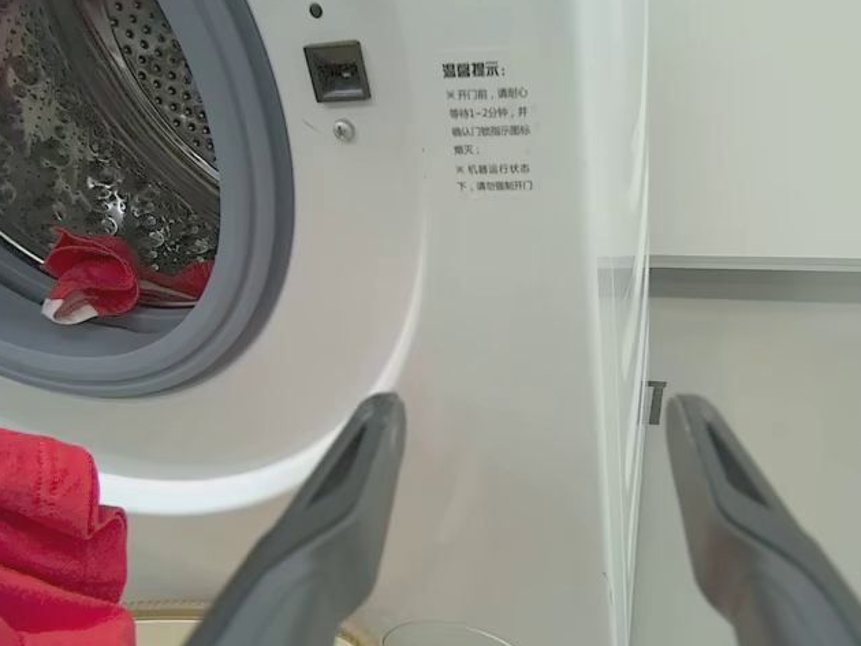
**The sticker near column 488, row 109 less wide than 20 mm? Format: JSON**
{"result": false}

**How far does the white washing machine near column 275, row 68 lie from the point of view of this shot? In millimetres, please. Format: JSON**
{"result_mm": 252}

